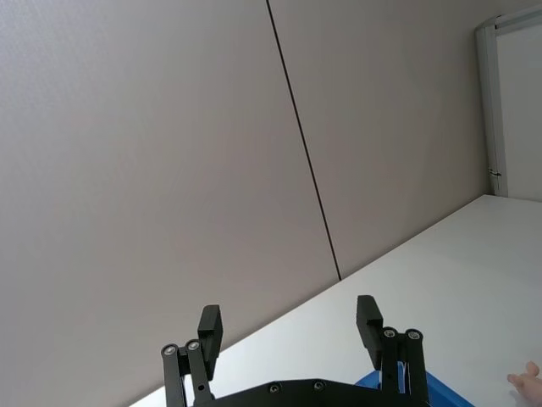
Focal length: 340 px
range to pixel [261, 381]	44.2 centimetres
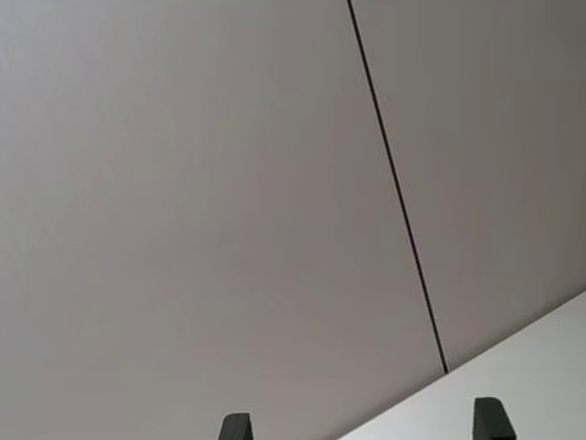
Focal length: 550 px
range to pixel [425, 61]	54.1 centimetres
